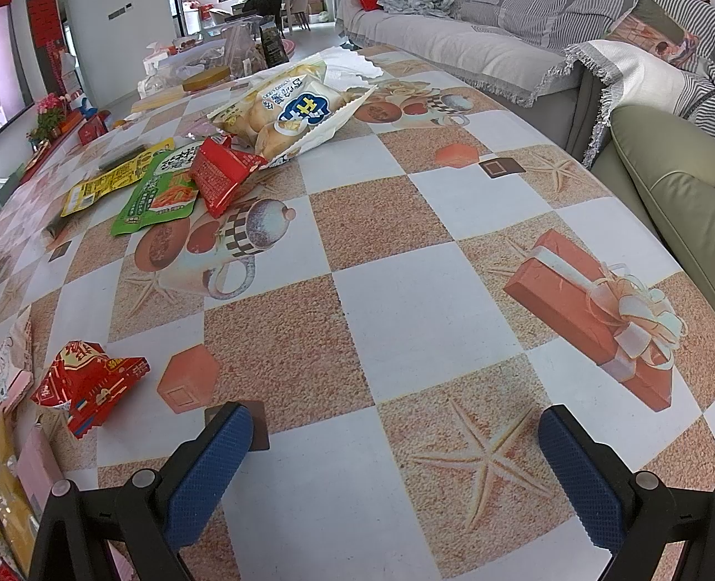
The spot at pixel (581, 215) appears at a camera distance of 28.6 centimeters.
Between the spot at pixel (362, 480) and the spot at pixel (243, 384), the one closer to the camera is the spot at pixel (362, 480).
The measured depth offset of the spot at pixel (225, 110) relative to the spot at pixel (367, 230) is 8.0 centimeters.
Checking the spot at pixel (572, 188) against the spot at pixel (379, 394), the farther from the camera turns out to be the spot at pixel (572, 188).
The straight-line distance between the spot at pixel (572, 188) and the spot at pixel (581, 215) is 4.5 centimeters.
